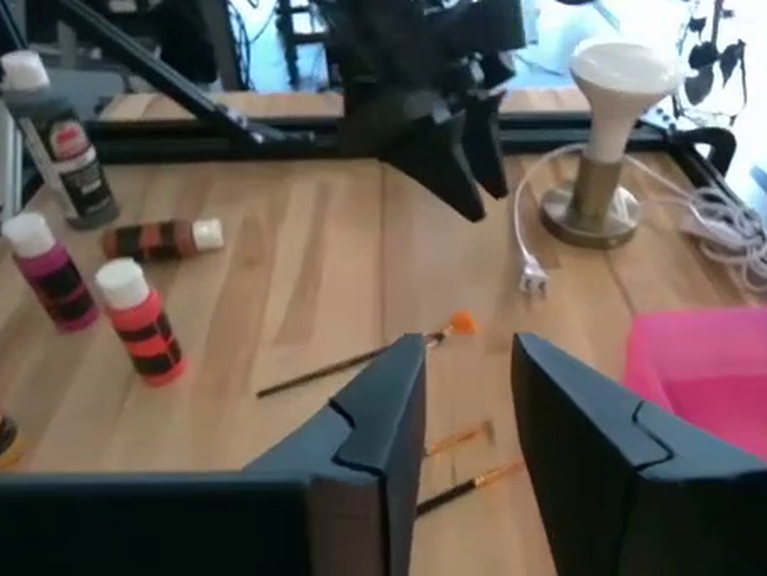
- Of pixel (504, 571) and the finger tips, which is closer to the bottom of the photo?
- pixel (504, 571)
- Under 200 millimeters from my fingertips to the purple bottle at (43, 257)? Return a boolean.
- false
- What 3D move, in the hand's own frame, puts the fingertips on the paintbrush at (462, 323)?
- 17 millimeters right, 148 millimeters down and 314 millimeters forward
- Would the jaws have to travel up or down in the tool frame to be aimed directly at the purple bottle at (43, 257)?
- down
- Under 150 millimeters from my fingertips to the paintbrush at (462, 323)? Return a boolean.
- false
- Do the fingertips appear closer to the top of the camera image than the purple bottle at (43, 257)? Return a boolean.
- false
